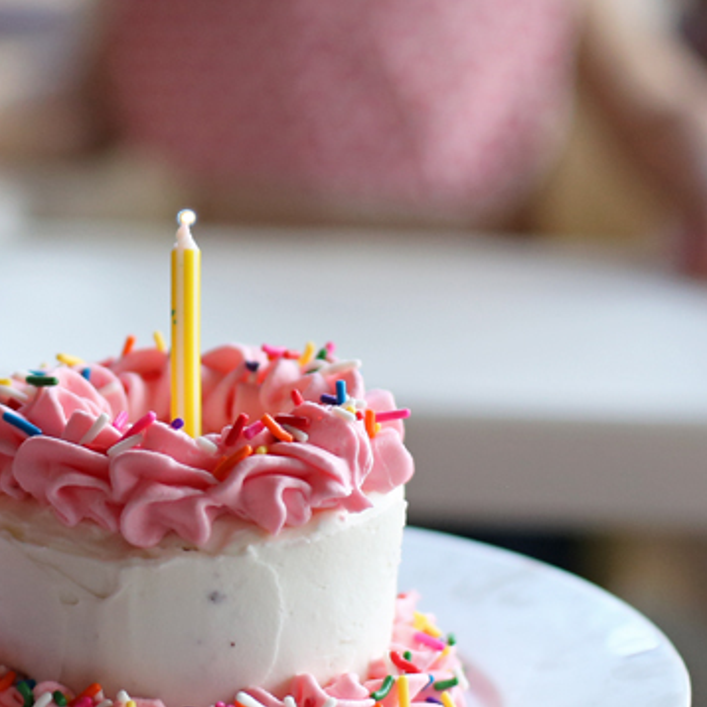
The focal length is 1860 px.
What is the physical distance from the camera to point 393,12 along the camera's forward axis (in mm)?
1580

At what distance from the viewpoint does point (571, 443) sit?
1.10m

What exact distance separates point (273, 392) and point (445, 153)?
99 cm

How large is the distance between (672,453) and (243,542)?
23.0 inches

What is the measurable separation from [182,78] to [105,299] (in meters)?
0.35

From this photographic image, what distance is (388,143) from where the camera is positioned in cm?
159

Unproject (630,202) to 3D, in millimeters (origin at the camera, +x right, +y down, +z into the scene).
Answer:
(246, -134, 1673)

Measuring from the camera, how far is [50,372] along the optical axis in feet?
2.12

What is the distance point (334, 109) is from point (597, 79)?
243 millimetres

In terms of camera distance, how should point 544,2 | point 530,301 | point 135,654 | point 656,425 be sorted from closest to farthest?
point 135,654
point 656,425
point 530,301
point 544,2

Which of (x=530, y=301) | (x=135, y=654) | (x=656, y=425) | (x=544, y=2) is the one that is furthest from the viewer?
(x=544, y=2)

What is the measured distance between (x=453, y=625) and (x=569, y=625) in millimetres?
45

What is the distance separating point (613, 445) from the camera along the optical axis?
1105mm

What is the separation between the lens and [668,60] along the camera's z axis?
5.48 ft

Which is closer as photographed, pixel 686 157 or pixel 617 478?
pixel 617 478

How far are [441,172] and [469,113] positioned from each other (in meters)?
0.06

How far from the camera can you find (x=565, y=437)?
1103 millimetres

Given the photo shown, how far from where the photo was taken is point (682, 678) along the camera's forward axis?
601mm

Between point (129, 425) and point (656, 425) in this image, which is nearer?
point (129, 425)

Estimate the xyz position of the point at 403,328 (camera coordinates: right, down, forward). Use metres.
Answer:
(0.03, -0.02, 1.30)

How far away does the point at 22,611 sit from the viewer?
1.91 feet

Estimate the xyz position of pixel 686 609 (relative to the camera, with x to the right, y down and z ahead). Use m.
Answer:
(0.24, 0.19, 1.38)

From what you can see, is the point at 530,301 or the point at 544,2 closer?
the point at 530,301
